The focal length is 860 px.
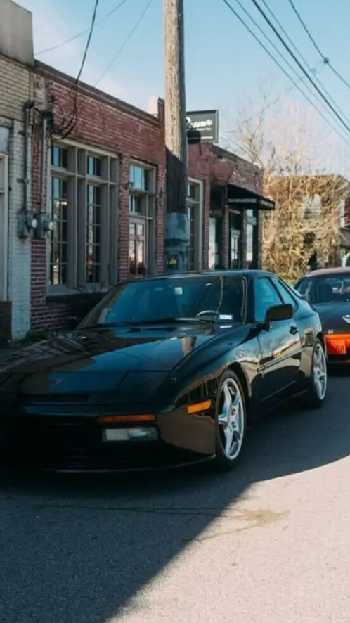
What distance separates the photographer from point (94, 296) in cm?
1586

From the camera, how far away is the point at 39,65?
13.6 metres

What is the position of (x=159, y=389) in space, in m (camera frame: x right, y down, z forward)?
(-0.10, 0.49, 5.39)

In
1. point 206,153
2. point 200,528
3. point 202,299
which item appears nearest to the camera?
point 200,528

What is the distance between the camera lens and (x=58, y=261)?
15.1m

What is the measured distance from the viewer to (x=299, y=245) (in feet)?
116

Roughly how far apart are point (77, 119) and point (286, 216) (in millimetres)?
22005

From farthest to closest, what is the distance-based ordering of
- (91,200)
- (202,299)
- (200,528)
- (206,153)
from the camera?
(206,153), (91,200), (202,299), (200,528)

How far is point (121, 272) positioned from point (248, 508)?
1200 cm

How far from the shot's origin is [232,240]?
25.2 metres

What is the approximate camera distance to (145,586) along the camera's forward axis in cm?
400

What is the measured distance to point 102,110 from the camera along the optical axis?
51.5 feet

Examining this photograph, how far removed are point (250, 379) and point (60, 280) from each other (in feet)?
29.9

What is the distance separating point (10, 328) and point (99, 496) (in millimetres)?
7715

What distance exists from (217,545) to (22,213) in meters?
9.34

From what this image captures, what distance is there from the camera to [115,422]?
17.3 feet

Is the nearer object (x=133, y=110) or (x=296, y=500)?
(x=296, y=500)

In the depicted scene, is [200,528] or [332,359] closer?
[200,528]

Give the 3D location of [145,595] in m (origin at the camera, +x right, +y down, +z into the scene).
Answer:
(-0.13, 1.26, 3.88)

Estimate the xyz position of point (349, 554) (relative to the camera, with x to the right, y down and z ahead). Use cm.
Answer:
(88, 122, 441)

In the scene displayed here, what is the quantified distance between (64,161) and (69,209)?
2.79ft

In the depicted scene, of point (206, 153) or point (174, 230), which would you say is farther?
point (206, 153)

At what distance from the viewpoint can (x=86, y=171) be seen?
50.7ft
